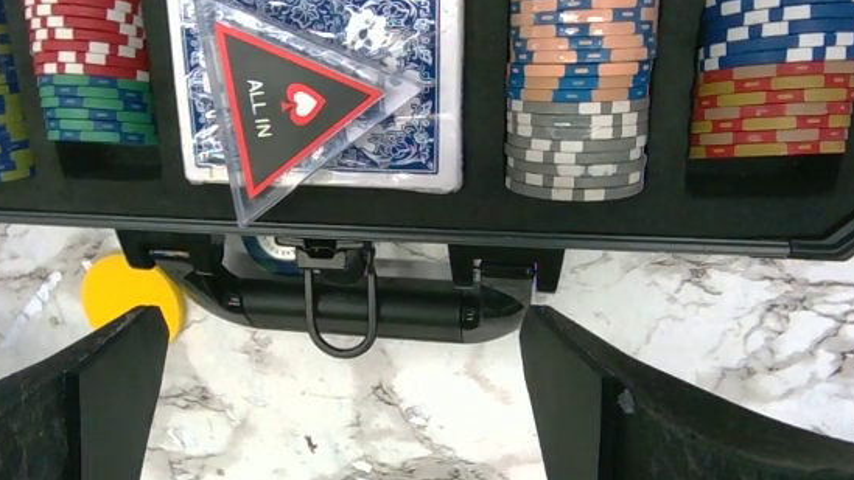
(1) For alignment with the yellow button, would you move the gripper left or right?
Solution: left
(2) What is the projected distance from the fingertips to the yellow button along the approach direction?
Solution: 0.098 metres
